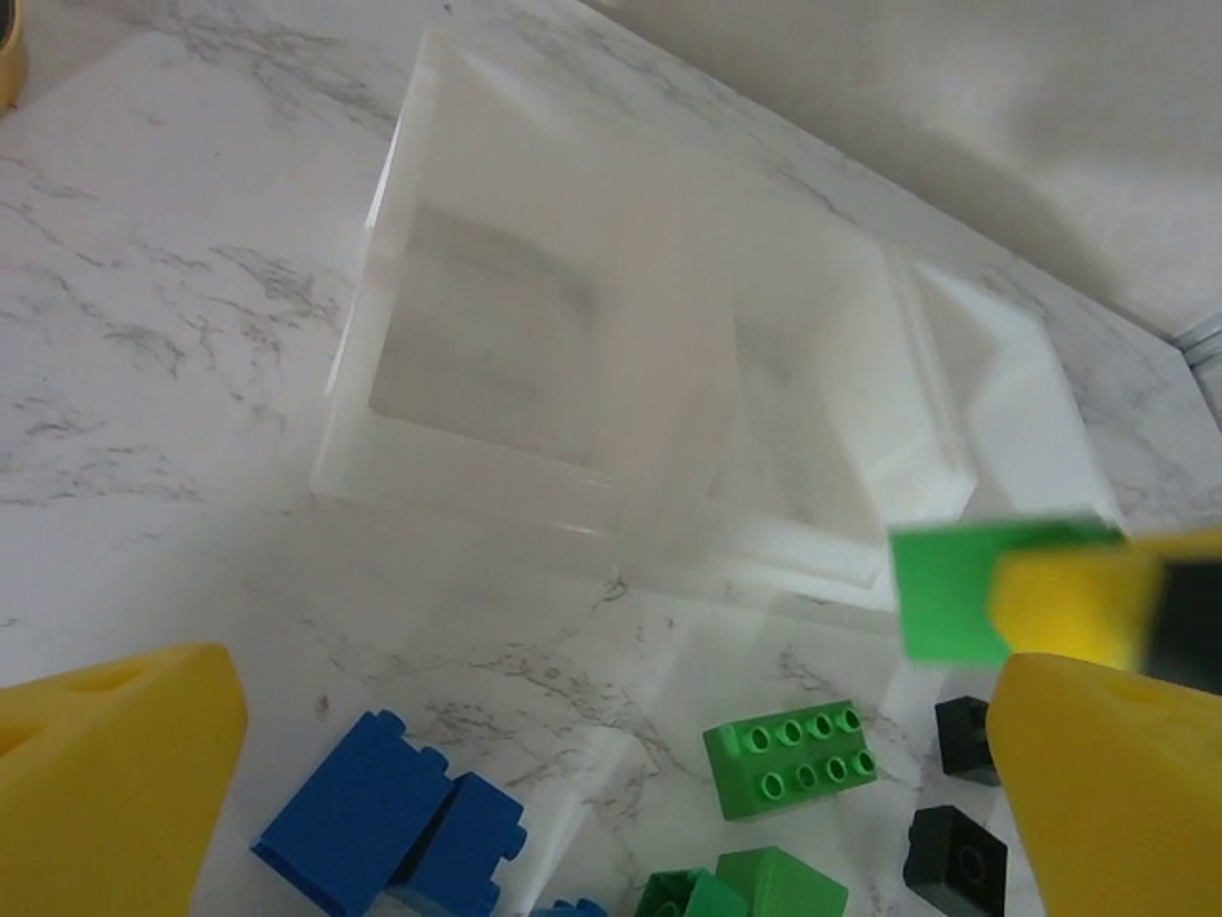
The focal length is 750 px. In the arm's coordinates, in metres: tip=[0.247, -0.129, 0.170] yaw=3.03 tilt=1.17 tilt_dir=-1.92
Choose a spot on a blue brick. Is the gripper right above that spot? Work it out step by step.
Blue brick: at (350, 826)
Where the gripper would land: (367, 812)
Gap right in the image ≈ -0.003 m
Gap up in the image ≈ -0.003 m
Image right, in the arm's axes = (cos(yaw), sin(yaw)) = (cos(3.03), sin(3.03)) = (-0.994, 0.111)
Image up, in the arm's axes = (-sin(yaw), cos(yaw)) = (-0.111, -0.994)
Move = gap right × image right + gap up × image up = -0.003 × (-0.994, 0.111) + (-0.003) × (-0.111, -0.994) = (0.003, 0.003) m
Target = tip + move = (0.247, -0.129) + (0.003, 0.003) = (0.250, -0.126) m
Distance to move = √(0.003² + 0.003²) = 0.004 m
Lined up (within 0.02 m)? 0.004 < 0.02, so yes
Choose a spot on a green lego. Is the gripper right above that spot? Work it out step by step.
Green lego: at (694, 883)
Where the gripper would land: (367, 812)
Gap right in the image ≈ 0.104 m
Gap up in the image ≈ -0.011 m
Image right, in the arm's axes = (cos(yaw), sin(yaw)) = (cos(3.03), sin(3.03)) = (-0.994, 0.111)
Image up, in the arm's axes = (-sin(yaw), cos(yaw)) = (-0.111, -0.994)
Move = gap right × image right + gap up × image up = 0.104 × (-0.994, 0.111) + (-0.011) × (-0.111, -0.994) = (-0.102, 0.022) m
Target = tip + move = (0.247, -0.129) + (-0.102, 0.022) = (0.145, -0.107) m
Distance to move = √((-0.102)² + 0.022²) = 0.104 m
Lined up (within 0.02 m)? 0.104 ≥ 0.02, so no
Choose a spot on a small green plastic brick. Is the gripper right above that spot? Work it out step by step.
Small green plastic brick: at (774, 763)
Where the gripper would land: (367, 812)
Gap right in the image ≈ 0.145 m
Gap up in the image ≈ 0.029 m
Image right, in the arm's axes = (cos(yaw), sin(yaw)) = (cos(3.03), sin(3.03)) = (-0.994, 0.111)
Image up, in the arm's axes = (-sin(yaw), cos(yaw)) = (-0.111, -0.994)
Move = gap right × image right + gap up × image up = 0.145 × (-0.994, 0.111) + 0.029 × (-0.111, -0.994) = (-0.147, -0.013) m
Target = tip + move = (0.247, -0.129) + (-0.147, -0.013) = (0.100, -0.142) m
Distance to move = √((-0.147)² + (-0.013)²) = 0.148 m
Lined up (within 0.02 m)? 0.148 ≥ 0.02, so no
